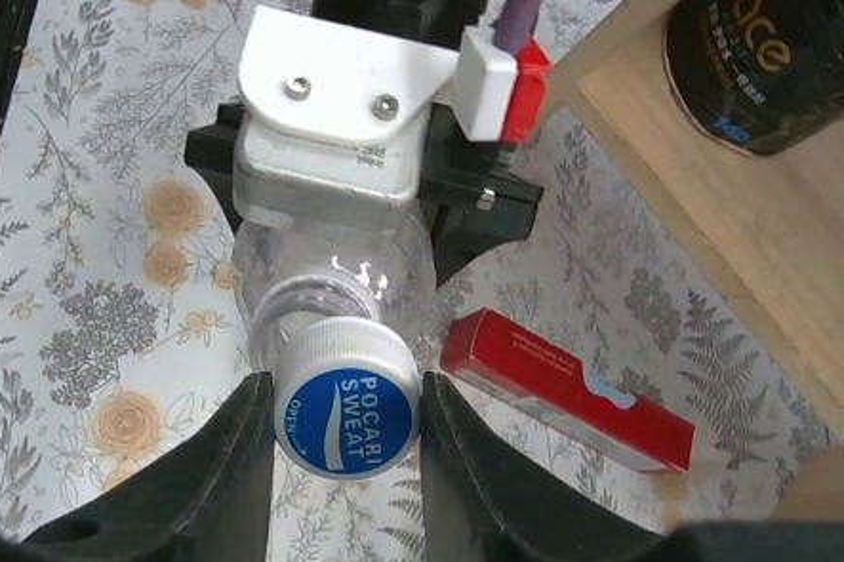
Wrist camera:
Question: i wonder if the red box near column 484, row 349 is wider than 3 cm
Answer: yep

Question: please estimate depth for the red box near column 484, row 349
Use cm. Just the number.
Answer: 50.2

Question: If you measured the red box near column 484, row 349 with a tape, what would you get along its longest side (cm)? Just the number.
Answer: 19.5

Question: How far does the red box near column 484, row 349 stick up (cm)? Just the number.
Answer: 5.0

